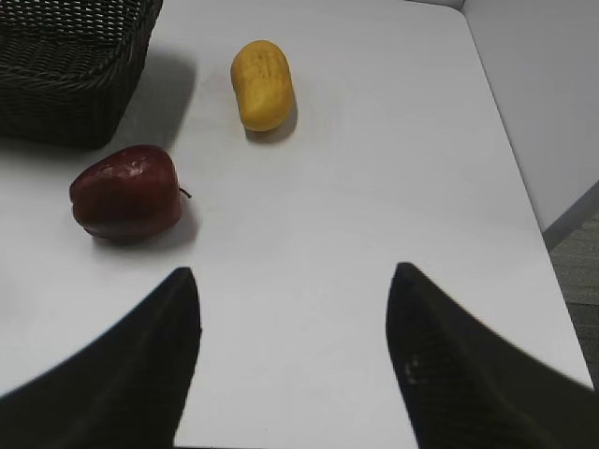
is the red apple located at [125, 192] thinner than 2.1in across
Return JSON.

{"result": false}

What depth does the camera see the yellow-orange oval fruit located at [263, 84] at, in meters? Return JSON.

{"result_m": 0.45}

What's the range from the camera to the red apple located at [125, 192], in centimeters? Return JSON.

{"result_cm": 34}

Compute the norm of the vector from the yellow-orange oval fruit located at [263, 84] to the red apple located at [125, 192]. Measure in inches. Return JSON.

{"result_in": 7}

